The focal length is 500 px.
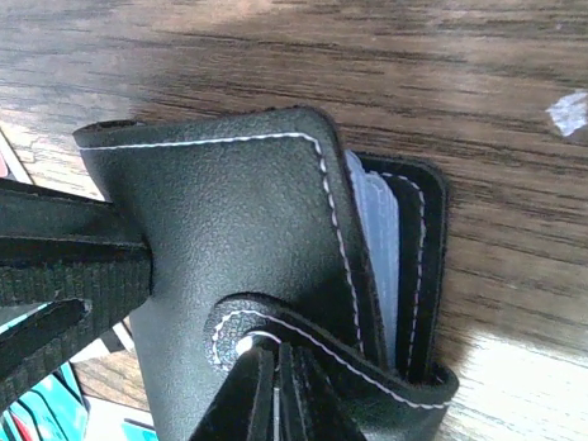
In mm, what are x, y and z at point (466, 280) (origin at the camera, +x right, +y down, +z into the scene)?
(30, 11, 89)

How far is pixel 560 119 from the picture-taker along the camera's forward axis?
0.230 ft

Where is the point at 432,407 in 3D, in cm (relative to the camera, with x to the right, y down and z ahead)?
(2.4, 3.2, 8.7)

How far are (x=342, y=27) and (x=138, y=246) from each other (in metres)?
0.06

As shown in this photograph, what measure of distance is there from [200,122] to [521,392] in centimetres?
7.6

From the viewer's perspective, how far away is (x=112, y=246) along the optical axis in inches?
3.92

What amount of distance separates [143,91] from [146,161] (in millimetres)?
27

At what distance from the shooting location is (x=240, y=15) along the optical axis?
88 millimetres

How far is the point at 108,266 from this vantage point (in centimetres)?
9.6

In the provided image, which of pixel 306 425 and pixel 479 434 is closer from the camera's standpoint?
pixel 306 425

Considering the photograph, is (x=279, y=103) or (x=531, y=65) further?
(x=279, y=103)

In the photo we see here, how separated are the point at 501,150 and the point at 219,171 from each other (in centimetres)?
4.5

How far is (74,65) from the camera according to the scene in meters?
0.12

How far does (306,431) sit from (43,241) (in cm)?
5.8

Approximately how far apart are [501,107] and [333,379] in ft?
0.17

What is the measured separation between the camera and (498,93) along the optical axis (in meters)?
0.07

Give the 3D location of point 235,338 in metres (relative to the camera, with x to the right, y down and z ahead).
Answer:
(-0.012, 0.023, 0.096)

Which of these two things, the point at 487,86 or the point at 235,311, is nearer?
the point at 487,86

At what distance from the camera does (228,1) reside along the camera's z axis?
8.8cm

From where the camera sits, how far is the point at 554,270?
80 mm

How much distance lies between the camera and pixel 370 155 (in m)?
0.09
